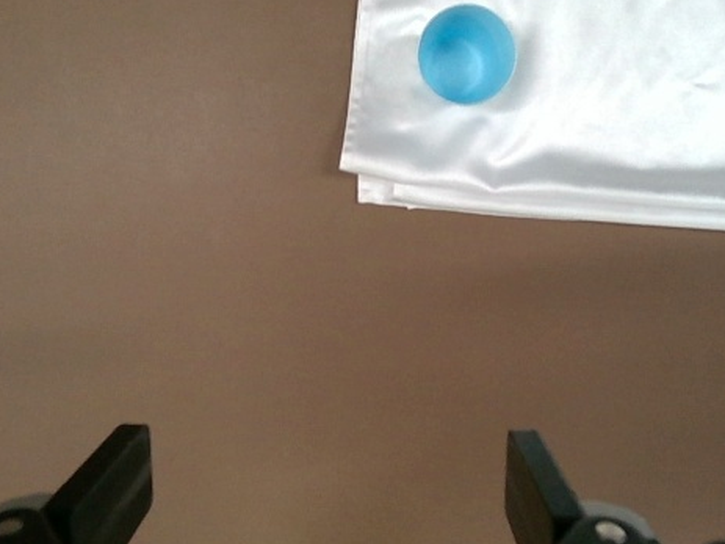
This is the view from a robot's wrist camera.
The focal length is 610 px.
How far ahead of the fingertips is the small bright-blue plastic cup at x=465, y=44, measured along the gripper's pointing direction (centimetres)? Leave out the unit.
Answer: 34.3
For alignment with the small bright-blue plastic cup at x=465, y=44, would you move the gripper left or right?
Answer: right
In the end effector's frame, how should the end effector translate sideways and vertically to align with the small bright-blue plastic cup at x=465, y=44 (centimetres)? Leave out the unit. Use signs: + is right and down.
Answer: [8.9, -18.1]
